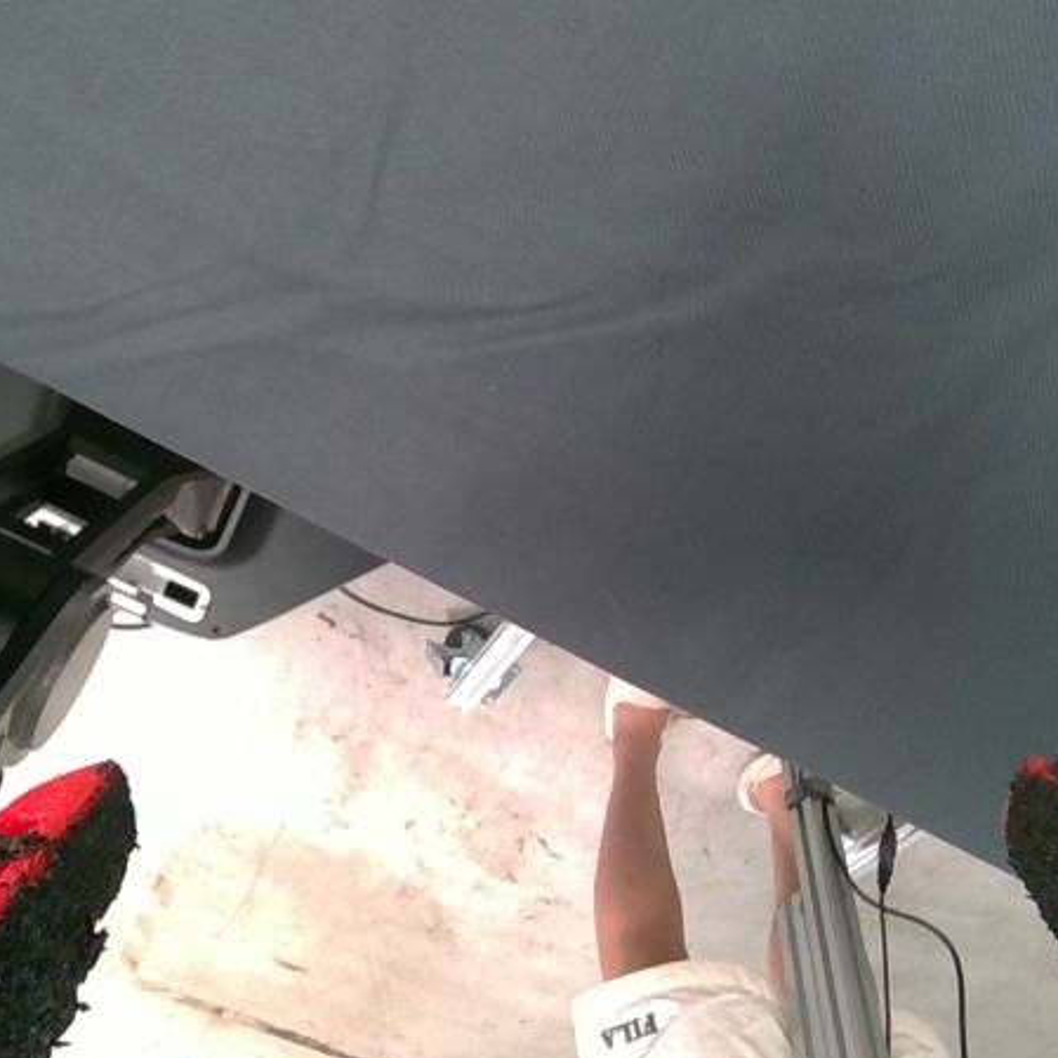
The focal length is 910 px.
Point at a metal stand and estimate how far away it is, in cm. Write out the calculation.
Pixel: (840, 1037)
Edge pixels: (785, 956), (862, 945)
Span in the image = sqrt((862 - 785)^2 + (956 - 945)^2) = 78 px
True span: about 8.0 cm
Distance from the camera = focal length * true span / span in the image = 910 * 8.0 / 78 = 93.3 cm
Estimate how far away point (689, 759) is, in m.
1.552
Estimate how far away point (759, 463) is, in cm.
23.3
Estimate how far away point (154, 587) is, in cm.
101.5
